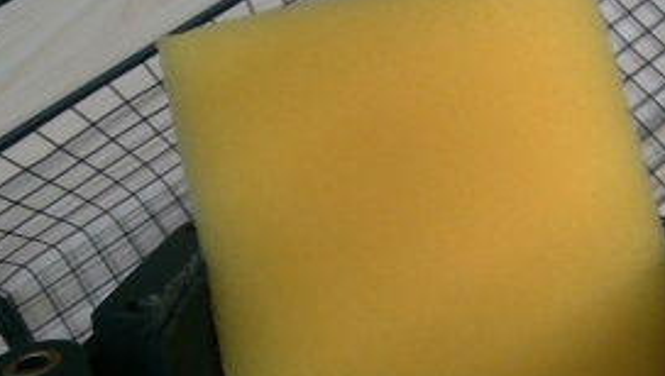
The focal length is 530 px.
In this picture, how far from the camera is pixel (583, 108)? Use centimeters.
Its depth is about 8 cm.
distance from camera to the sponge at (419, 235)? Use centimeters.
Maybe 7 cm.
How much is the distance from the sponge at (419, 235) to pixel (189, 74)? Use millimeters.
That's roughly 40 mm.
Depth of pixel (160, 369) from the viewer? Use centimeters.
About 7 cm.
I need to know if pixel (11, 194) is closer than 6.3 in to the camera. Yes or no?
No
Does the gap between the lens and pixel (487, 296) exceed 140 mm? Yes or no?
No
